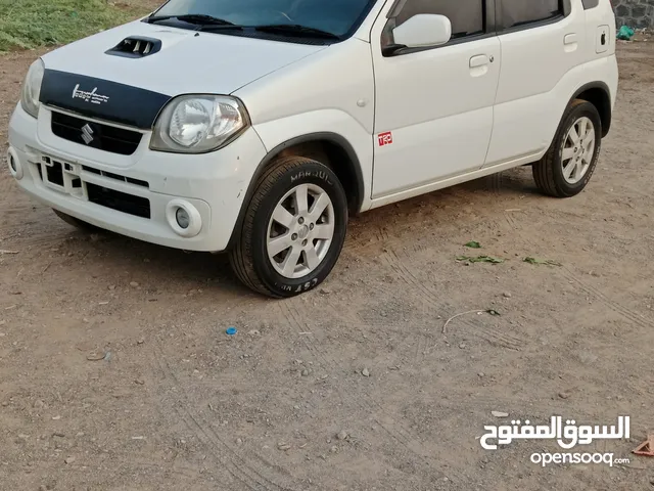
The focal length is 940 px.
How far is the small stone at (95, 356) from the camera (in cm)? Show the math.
Edges: (86, 358), (106, 355)
Physical size ~ 9.7 cm
Apparent size = sqrt((106 - 86)**2 + (358 - 355)**2) = 20 px
Depth = focal length * physical size / apparent size = 940 * 9.7 / 20 = 455.9 cm
